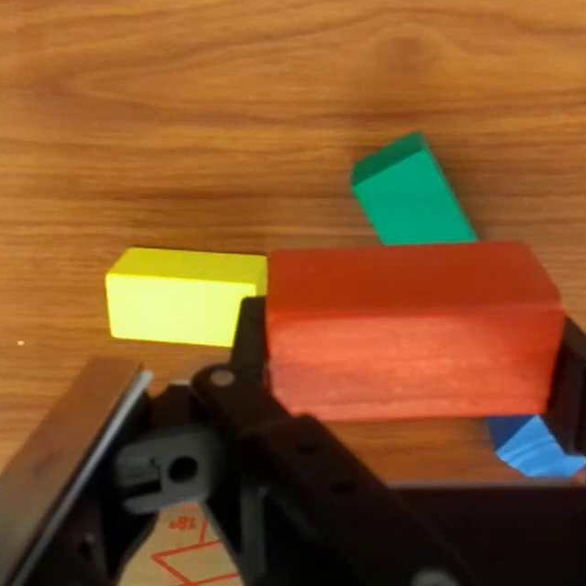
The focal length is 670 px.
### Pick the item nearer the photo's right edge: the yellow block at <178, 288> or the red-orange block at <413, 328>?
the red-orange block

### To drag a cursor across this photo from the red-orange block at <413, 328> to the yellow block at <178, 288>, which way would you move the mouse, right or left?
left

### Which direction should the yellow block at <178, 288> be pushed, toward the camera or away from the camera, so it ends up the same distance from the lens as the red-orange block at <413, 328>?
toward the camera

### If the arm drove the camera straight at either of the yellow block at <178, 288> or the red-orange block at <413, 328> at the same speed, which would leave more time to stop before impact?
the yellow block

